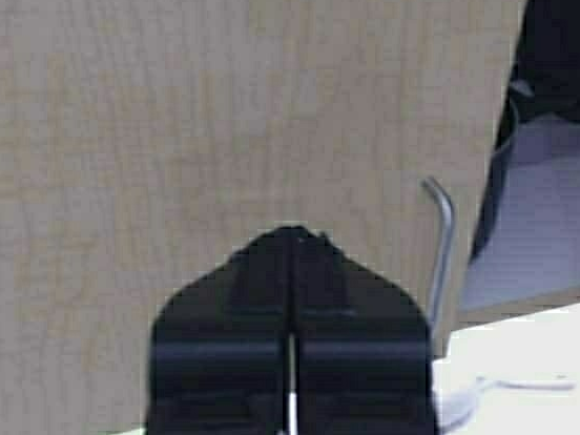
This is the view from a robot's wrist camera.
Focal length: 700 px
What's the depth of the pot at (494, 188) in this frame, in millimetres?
Approximately 478 millimetres.
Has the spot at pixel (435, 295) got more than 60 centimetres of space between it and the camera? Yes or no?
No.
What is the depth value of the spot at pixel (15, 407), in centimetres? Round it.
Approximately 34 centimetres.
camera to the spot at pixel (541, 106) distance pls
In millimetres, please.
Roughly 659 millimetres from the viewpoint.
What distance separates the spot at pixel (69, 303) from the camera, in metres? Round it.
About 0.32 metres.
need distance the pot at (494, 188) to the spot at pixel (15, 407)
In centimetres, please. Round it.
I'd say 33 centimetres.
